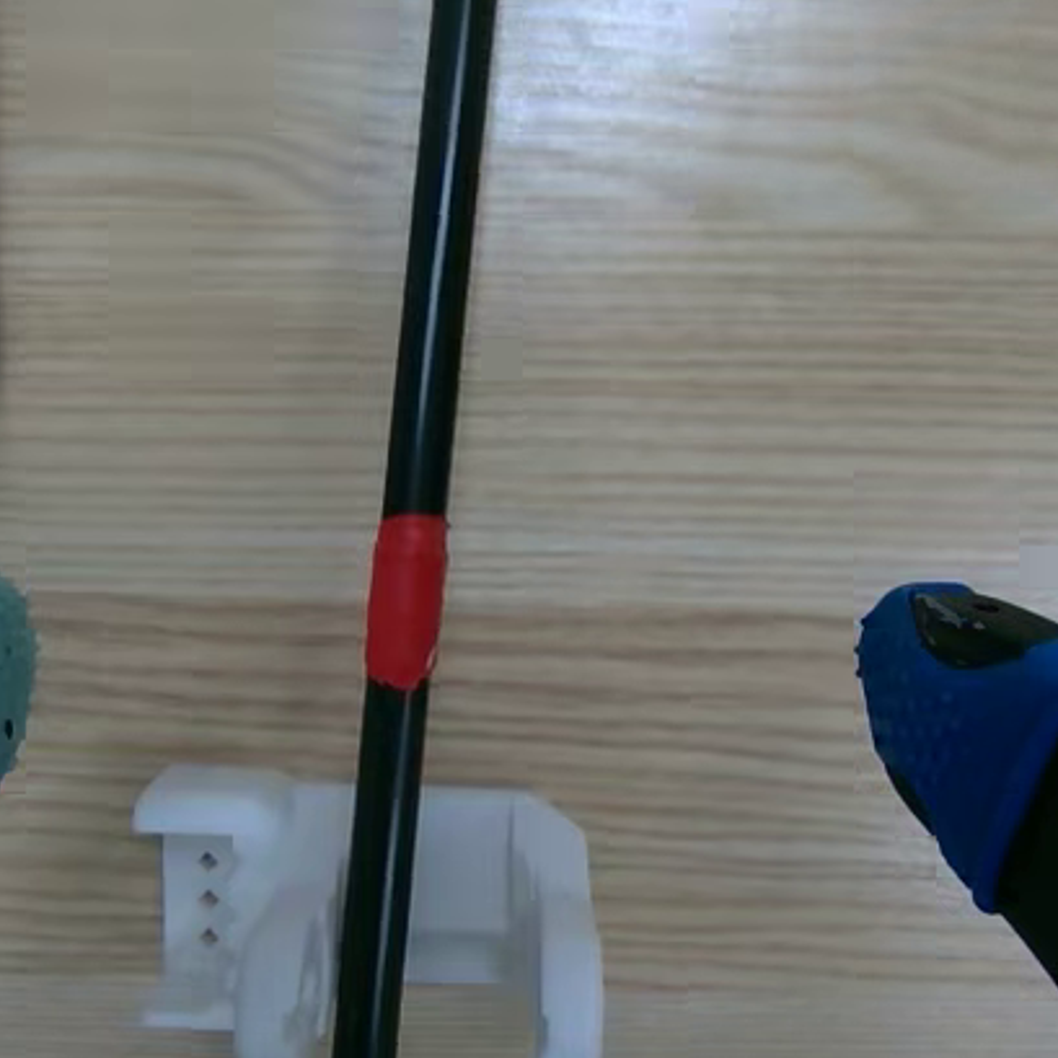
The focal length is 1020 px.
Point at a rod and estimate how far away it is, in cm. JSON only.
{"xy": [422, 355], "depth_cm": 18.2}
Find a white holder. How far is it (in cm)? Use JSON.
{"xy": [466, 893], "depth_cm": 20.3}
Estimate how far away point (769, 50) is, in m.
0.204
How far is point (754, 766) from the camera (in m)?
0.218
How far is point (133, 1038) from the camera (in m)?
0.220
